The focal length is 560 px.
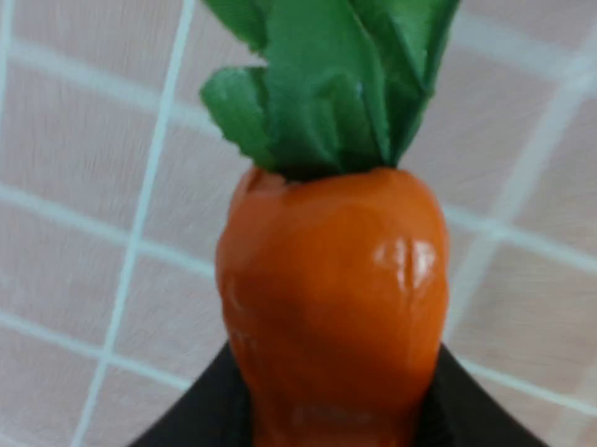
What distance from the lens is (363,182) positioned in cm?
7.5

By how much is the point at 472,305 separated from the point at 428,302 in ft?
0.219

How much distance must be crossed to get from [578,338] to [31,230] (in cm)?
14.4

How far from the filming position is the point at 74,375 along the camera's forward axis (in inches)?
6.77

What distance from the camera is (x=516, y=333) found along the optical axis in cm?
13.3

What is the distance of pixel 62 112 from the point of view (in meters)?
0.143

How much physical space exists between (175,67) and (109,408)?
10.4 cm

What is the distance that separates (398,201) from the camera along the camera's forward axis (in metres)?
0.073

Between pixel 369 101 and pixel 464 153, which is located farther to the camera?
pixel 464 153

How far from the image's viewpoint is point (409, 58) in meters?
0.072

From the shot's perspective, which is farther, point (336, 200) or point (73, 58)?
point (73, 58)

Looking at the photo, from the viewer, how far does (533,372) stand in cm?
13.5

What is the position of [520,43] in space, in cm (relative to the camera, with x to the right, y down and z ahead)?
(4.5, -3.7, 11.3)

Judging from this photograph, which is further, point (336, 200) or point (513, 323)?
point (513, 323)

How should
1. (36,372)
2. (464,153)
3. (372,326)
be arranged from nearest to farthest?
(372,326)
(464,153)
(36,372)

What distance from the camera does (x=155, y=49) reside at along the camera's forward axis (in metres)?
0.132

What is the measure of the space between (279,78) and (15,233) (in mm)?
117

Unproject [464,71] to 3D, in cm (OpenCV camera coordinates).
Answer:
(3.5, -3.2, 11.7)

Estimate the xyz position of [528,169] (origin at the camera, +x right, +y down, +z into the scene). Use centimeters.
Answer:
(5.0, -1.2, 12.1)

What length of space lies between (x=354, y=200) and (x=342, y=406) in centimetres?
2.9

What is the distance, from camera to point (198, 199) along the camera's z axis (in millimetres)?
143

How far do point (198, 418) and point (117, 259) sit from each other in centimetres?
9.2

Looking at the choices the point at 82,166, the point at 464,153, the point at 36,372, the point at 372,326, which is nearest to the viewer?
the point at 372,326
